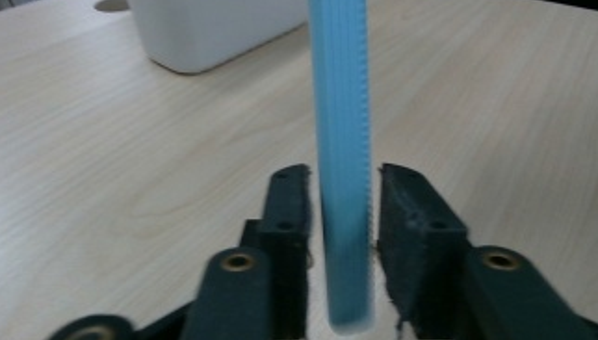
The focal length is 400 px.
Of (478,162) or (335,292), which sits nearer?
(335,292)

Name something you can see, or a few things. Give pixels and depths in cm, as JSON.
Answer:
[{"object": "blue handle", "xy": [342, 132], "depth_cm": 8.1}]

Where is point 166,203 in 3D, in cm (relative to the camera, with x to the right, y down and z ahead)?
(-6.7, 1.7, 20.5)

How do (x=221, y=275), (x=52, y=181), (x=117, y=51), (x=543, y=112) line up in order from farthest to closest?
(x=117, y=51) → (x=543, y=112) → (x=52, y=181) → (x=221, y=275)

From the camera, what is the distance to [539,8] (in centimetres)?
38.4

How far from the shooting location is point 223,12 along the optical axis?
286mm

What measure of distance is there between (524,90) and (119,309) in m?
0.28

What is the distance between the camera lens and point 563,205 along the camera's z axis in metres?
0.20

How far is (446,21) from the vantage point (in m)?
0.37

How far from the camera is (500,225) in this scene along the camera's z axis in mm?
189

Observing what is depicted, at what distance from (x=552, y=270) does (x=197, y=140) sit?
0.20 m

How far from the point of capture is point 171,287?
6.67 inches

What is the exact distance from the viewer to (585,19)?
0.36 m

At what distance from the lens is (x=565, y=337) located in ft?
0.17

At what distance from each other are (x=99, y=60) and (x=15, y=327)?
227mm

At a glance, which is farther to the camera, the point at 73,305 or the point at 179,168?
the point at 179,168

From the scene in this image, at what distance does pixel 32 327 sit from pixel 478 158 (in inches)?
8.90

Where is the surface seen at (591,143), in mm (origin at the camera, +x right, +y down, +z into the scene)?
(175, -16, 234)
